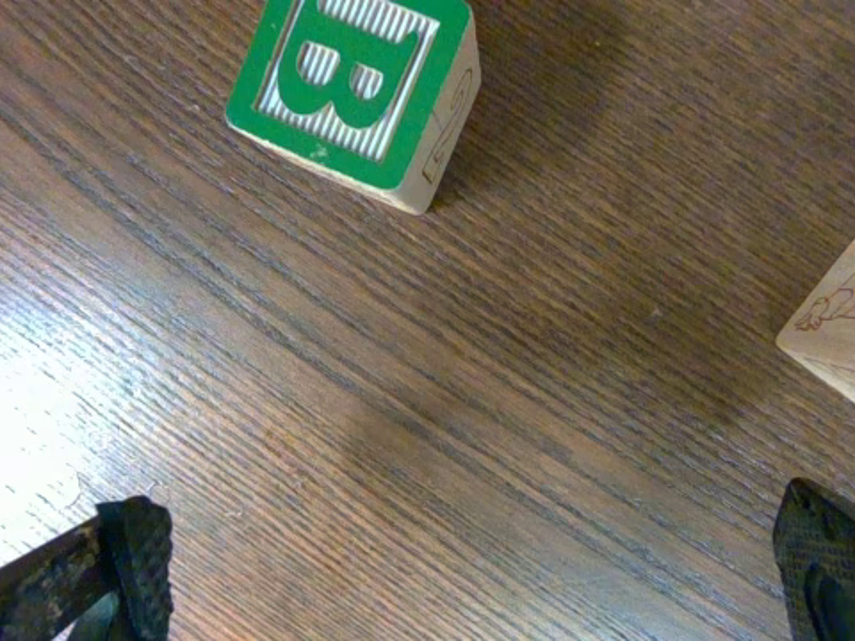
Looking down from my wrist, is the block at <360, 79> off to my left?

Yep.

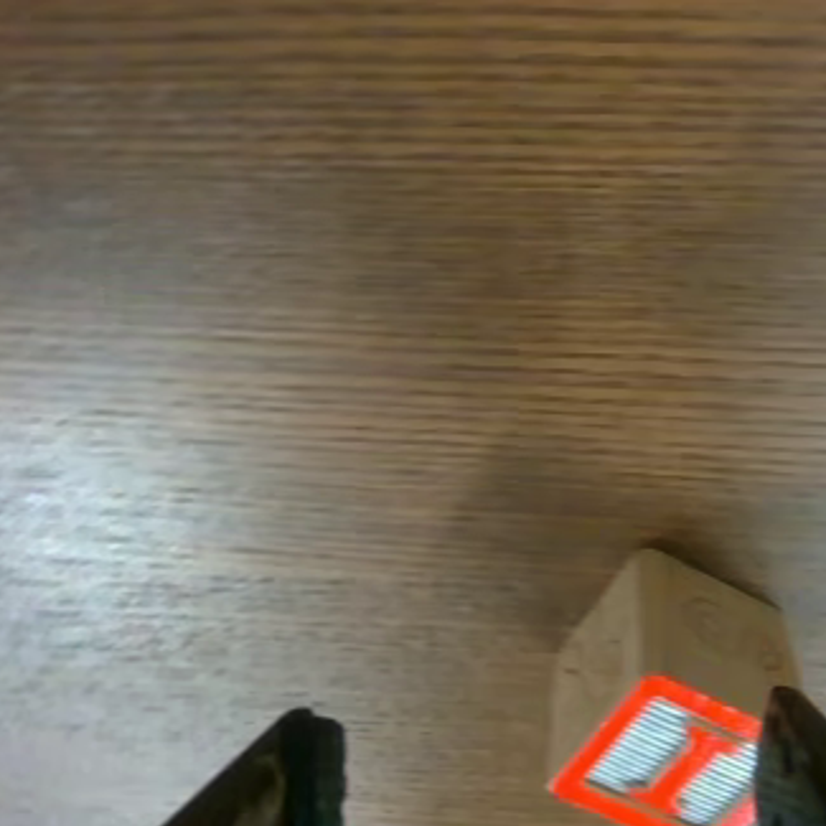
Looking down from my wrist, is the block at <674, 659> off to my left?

Nope.

